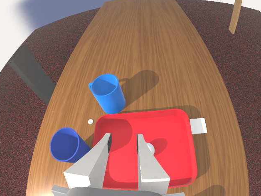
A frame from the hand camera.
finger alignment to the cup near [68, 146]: left by 17.9 centimetres and down by 14.1 centimetres
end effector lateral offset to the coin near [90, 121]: left by 13.1 centimetres
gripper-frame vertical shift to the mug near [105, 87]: up by 0.8 centimetres
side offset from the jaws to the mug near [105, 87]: left by 8.3 centimetres
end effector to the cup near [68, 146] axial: 17.4 centimetres
